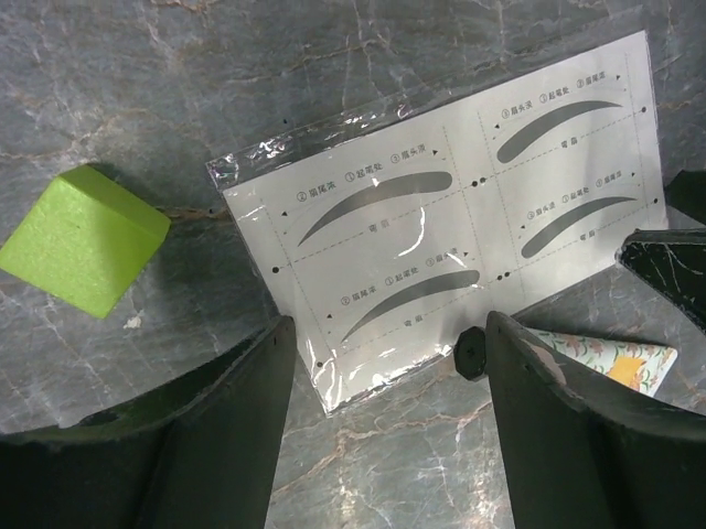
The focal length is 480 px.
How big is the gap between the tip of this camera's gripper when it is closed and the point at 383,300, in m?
0.01

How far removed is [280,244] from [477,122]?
73mm

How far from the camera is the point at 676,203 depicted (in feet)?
0.56

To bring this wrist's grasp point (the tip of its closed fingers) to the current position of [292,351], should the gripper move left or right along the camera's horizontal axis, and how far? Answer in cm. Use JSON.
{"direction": "left", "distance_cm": 2.9}

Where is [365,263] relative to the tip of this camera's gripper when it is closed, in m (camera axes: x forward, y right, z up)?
(0.006, -0.007, 0.019)

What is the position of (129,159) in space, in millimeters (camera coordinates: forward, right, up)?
(130, -58, 28)

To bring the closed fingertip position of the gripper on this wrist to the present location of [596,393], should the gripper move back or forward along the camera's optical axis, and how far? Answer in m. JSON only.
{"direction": "back", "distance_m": 0.068}

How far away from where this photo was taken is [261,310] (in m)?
0.15

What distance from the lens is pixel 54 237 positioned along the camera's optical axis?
0.11 metres

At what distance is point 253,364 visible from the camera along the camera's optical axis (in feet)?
0.35

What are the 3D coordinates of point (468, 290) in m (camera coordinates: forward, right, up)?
(0.167, 0.041, -0.009)

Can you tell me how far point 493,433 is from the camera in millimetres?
190

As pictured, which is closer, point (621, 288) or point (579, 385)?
point (579, 385)

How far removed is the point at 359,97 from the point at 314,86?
1.3cm

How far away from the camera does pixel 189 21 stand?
0.12 m

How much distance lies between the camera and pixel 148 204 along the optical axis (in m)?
0.13

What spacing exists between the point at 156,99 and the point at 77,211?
0.04 meters

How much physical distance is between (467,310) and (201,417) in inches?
4.43

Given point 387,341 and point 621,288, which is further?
point 621,288

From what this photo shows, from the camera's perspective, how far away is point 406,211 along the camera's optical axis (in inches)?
6.03

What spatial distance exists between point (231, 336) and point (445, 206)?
8.0 centimetres

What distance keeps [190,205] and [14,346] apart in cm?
6.0

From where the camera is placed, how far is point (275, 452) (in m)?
0.12

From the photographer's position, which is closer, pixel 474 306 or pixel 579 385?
pixel 579 385

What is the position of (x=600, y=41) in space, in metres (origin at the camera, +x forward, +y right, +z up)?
(0.154, 0.084, 0.076)

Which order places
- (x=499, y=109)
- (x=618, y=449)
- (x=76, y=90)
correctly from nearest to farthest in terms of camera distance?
(x=618, y=449)
(x=76, y=90)
(x=499, y=109)

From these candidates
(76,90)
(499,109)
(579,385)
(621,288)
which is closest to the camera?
(579,385)
